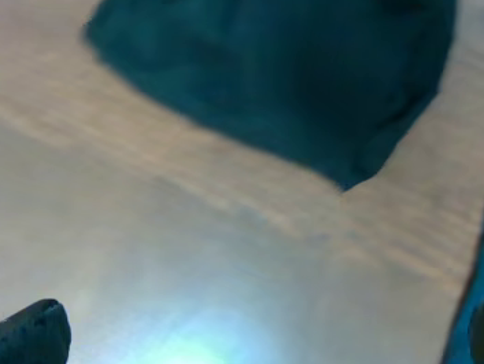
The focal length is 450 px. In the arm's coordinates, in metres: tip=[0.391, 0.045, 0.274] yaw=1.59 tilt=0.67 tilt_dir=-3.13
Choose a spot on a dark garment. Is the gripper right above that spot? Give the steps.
Dark garment: pixel (272, 24)
Spot straight below the gripper: (264, 276)
Error right in the picture ≈ 0.003 m
Error up in the picture ≈ 0.211 m
Picture right, in the arm's axes = (cos(yaw), sin(yaw)) = (cos(1.59), sin(1.59)) = (-0.019, 1.000)
Picture up, in the arm's axes = (-sin(yaw), cos(yaw)) = (-1.000, -0.019)
Move = error right × picture right + error up × picture up = 0.003 × (-0.019, 1.000) + 0.211 × (-1.000, -0.019) = (-0.211, -0.001) m
New position = tip + move = (0.391, 0.045) + (-0.211, -0.001) = (0.180, 0.044) m
Distance to move = √((-0.211)² + (-0.001)²) = 0.211 m
Lined up (within 0.02 m)? 0.211 ≥ 0.02, so no
